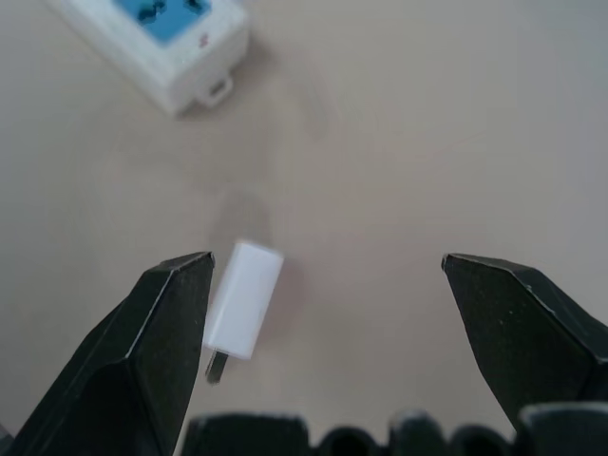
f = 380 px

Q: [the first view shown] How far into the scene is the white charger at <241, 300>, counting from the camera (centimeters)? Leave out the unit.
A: 15.8
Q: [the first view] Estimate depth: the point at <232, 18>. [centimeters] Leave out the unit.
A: 18.1
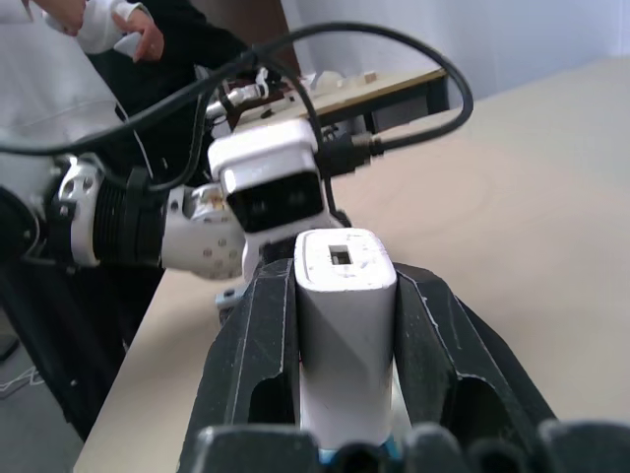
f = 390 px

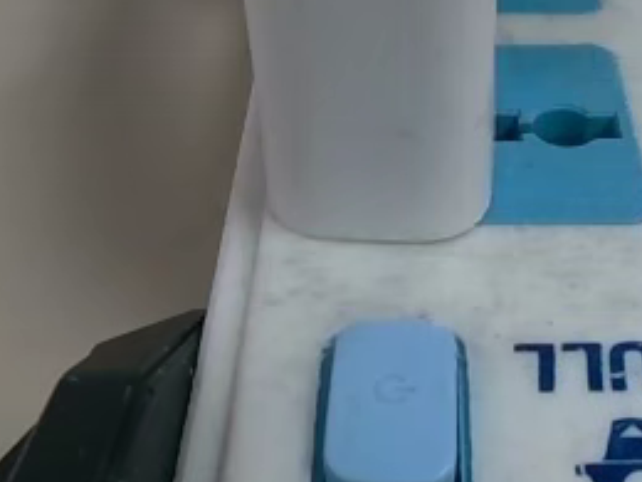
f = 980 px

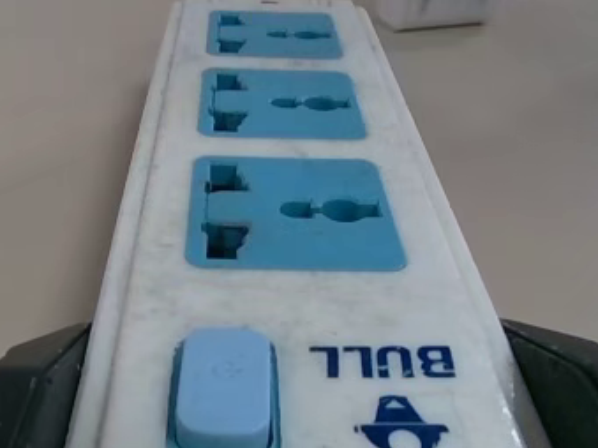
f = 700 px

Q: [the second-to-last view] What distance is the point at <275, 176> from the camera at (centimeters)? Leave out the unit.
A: 9.7
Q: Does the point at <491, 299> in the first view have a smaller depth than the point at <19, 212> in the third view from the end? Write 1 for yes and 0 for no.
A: 1
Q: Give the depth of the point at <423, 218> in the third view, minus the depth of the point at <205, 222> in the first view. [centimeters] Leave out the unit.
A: -9.4
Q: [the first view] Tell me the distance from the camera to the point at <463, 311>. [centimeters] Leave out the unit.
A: 9.3
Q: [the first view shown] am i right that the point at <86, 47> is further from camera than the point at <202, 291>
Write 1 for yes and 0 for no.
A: 1
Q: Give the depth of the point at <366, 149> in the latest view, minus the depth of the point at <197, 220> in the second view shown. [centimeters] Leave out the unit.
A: -11.9
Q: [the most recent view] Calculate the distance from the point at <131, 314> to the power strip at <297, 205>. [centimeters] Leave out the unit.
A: 3.9
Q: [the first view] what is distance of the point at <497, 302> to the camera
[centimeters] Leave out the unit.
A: 7.8
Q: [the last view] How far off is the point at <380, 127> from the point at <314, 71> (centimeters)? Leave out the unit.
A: 2.9
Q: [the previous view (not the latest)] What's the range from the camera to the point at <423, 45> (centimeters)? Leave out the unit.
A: 8.3
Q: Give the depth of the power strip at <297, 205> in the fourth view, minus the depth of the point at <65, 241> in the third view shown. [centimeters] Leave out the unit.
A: -2.4
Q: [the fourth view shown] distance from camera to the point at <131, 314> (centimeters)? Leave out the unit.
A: 8.9
